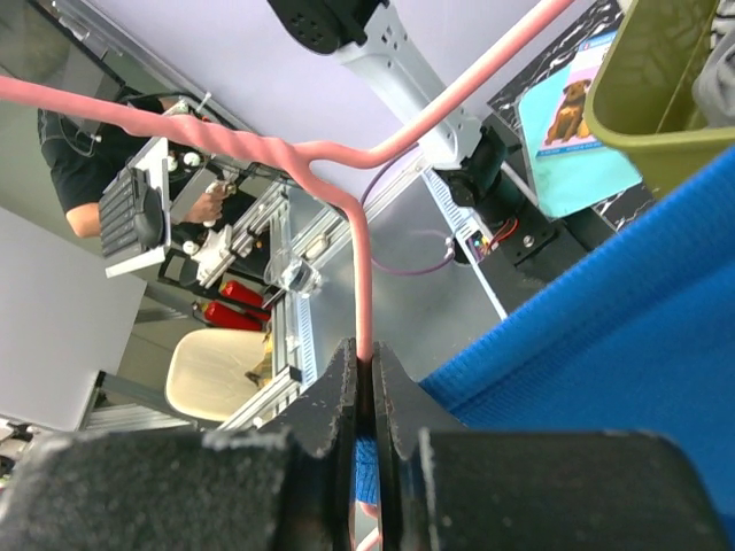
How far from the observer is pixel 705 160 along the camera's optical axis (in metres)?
0.332

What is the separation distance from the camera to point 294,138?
0.835 m

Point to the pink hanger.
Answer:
(361,269)

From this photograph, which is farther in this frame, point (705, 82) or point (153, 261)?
point (153, 261)

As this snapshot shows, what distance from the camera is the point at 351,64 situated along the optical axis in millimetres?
452

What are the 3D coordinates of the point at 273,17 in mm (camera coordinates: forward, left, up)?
(701, 154, 414)

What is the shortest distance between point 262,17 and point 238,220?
34.11 inches

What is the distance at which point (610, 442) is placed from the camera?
0.108 feet

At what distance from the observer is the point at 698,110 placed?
48.8 centimetres

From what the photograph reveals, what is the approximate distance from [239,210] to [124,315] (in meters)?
1.357

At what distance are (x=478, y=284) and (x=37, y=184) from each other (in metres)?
2.585

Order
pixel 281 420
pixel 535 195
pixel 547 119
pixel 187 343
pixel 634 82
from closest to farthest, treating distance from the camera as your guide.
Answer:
pixel 281 420 → pixel 634 82 → pixel 535 195 → pixel 547 119 → pixel 187 343

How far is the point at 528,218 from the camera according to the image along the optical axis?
0.611m

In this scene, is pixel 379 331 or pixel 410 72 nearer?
pixel 410 72

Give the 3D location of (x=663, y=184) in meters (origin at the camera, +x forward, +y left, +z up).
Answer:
(0.389, -0.255, 0.084)

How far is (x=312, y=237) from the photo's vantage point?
3.538 feet

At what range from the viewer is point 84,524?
0.030 m

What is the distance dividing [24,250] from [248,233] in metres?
1.562
